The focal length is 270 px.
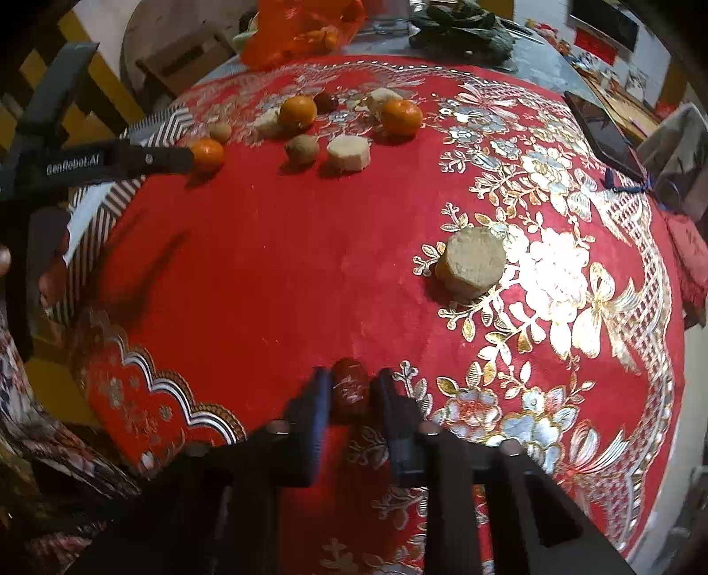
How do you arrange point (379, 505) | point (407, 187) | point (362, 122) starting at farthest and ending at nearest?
point (362, 122) → point (407, 187) → point (379, 505)

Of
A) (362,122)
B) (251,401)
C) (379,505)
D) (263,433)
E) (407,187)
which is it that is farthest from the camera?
(362,122)

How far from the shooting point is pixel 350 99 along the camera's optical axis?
0.221 m

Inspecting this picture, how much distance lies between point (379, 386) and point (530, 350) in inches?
3.34

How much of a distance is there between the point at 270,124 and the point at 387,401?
24.7 centimetres

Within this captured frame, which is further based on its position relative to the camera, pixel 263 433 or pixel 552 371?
pixel 552 371

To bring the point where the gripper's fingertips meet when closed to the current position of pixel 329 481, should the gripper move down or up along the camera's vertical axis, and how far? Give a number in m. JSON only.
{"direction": "down", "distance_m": 0.051}

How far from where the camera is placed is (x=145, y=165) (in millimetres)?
107

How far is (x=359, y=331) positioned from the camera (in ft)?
0.460

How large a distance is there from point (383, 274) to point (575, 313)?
0.121 meters

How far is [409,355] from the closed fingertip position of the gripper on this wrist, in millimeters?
31

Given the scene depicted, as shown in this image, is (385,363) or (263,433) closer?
(263,433)

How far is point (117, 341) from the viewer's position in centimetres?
17.0

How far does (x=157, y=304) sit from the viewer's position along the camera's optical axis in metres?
0.172

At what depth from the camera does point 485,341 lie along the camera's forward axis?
0.127 m

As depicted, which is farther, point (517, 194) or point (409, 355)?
point (517, 194)

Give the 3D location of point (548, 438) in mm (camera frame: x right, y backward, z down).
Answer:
(105, -102, 70)

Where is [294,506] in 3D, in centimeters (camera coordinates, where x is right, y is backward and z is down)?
(-2.8, -11.2, 10.5)

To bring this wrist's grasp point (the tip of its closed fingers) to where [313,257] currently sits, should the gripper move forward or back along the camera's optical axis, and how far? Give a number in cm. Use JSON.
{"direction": "forward", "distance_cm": 3.1}

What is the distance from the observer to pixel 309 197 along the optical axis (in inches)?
7.00

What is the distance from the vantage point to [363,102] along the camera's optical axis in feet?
0.707

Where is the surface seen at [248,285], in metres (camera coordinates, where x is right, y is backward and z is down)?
(-0.063, -0.162, -0.013)

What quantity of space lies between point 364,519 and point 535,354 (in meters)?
0.123

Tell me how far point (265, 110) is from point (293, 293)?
24.3 cm

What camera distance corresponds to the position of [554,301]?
0.125 metres

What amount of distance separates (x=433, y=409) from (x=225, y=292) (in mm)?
141

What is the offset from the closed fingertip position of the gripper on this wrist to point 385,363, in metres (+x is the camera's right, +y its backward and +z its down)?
(0.017, -0.003, -0.008)
